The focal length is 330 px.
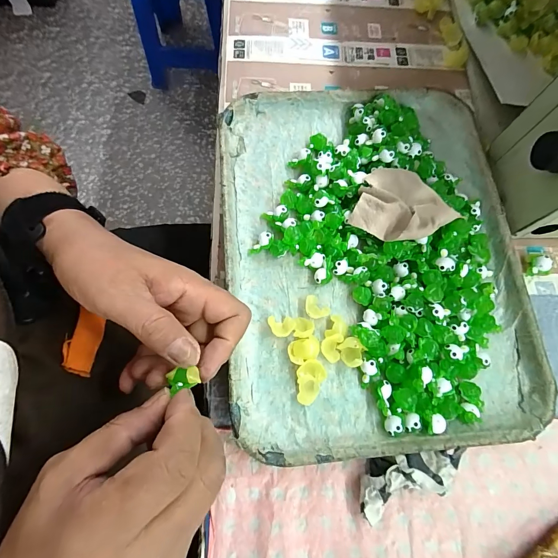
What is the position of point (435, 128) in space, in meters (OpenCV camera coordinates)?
(0.172, -0.166, 0.362)

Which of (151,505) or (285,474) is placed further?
(285,474)

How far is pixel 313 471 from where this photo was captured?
25.9cm

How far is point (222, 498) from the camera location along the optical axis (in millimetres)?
258

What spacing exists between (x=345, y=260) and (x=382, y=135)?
12.4 cm

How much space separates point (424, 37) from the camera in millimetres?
404

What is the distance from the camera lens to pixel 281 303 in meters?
0.290

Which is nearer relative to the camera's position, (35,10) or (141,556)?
(141,556)

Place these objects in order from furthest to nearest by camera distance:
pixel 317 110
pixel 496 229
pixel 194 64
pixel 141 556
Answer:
pixel 194 64 → pixel 317 110 → pixel 496 229 → pixel 141 556

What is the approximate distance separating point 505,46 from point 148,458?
21.30 inches

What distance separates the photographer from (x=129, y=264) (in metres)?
0.205

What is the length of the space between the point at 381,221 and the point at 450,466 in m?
0.201

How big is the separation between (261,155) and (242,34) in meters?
0.175

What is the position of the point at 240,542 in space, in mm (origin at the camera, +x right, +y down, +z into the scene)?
(-29, 200, 249)

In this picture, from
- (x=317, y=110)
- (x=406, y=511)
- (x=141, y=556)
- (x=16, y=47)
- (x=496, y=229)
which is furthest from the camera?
(x=16, y=47)

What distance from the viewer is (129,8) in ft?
4.832

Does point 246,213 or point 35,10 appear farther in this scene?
point 35,10

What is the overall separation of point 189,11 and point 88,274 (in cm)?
180.5

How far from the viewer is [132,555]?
0.143 meters

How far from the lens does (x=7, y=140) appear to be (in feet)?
0.799

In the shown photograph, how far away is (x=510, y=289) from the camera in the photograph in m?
0.295

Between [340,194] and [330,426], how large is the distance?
0.668 ft

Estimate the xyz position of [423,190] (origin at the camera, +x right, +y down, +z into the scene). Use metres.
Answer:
(0.126, -0.077, 0.286)
